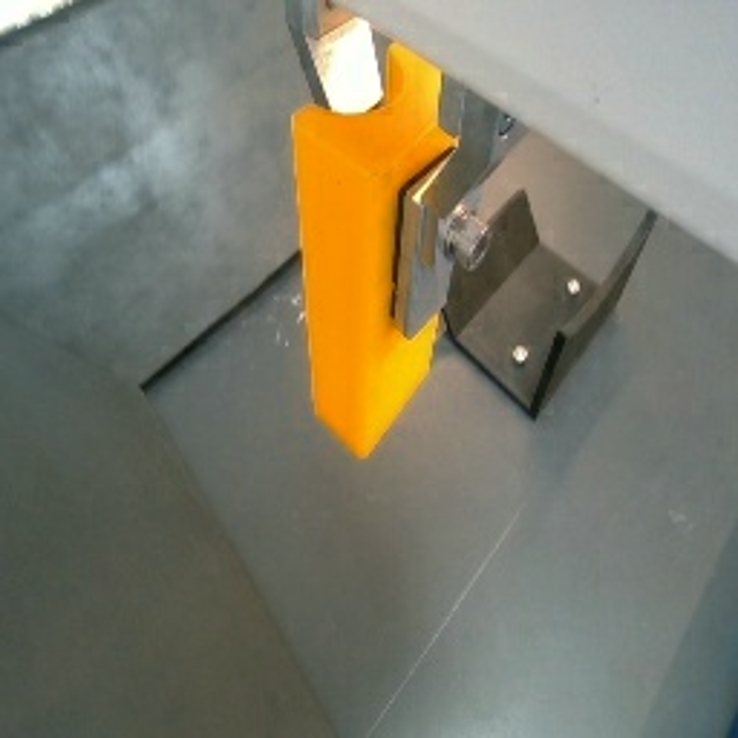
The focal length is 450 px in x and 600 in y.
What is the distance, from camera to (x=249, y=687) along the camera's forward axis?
0.767ft

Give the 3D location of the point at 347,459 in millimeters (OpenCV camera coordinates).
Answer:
(-9, 48, 328)

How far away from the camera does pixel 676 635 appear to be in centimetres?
26.7

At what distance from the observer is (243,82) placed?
0.387 meters

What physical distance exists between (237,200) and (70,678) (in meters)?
0.287

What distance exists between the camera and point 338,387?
0.535ft

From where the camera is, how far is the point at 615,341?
36.4 cm

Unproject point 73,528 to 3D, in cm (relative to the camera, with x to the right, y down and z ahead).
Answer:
(-15.1, 6.2, 23.5)

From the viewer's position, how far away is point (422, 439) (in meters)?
0.332

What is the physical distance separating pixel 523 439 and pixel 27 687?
29.8cm

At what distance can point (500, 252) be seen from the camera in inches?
15.09

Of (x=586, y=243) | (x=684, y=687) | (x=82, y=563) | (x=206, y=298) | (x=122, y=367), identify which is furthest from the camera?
(x=586, y=243)

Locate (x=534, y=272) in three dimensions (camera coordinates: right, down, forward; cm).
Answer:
(15.2, -6.5, 39.1)

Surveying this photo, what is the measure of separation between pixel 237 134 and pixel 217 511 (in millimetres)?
238

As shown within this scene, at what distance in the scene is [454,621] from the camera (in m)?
0.276

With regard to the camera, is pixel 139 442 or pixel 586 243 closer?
pixel 139 442

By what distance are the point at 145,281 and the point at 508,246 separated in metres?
0.300

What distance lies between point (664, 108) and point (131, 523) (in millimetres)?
280

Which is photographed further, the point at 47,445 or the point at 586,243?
the point at 586,243

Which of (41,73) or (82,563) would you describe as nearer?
(82,563)

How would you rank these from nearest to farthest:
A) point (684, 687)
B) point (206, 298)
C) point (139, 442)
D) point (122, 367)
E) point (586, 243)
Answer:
point (684, 687) → point (139, 442) → point (122, 367) → point (206, 298) → point (586, 243)

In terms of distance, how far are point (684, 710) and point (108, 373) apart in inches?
16.11

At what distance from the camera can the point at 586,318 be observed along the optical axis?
0.974 feet
